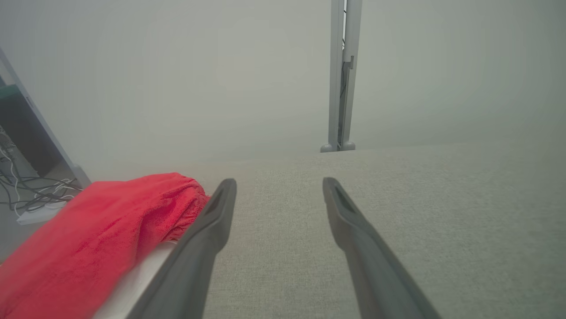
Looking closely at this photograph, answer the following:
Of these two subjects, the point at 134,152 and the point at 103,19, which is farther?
the point at 134,152

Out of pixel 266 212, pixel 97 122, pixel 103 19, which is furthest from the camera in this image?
pixel 97 122

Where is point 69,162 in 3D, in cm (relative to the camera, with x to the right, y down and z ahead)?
(-79.9, -2.6, 77.5)

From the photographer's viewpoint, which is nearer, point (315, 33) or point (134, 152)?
point (315, 33)

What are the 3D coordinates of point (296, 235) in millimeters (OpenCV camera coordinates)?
(16, 78, 259)

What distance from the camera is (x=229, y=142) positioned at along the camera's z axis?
0.725 m

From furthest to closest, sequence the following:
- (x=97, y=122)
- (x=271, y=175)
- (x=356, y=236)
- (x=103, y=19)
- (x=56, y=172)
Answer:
(x=56, y=172)
(x=97, y=122)
(x=103, y=19)
(x=271, y=175)
(x=356, y=236)

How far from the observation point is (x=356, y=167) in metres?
0.376

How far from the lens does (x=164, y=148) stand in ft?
2.432

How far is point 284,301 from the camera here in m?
0.198

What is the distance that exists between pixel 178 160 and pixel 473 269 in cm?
80.4

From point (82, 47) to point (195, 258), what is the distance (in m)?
0.807

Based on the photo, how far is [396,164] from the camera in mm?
374

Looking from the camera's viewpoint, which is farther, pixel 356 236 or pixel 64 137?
pixel 64 137

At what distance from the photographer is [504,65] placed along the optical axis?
57.5 centimetres

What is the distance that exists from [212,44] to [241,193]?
1.464 ft

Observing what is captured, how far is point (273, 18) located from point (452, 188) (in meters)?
0.534

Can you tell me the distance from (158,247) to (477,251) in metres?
0.331

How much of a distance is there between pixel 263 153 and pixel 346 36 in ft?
1.368

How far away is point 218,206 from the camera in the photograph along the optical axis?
84 mm

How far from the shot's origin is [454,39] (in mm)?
548

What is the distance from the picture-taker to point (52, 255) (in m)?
0.178

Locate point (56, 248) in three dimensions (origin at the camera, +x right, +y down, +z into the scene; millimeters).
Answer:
(-206, 72, 186)
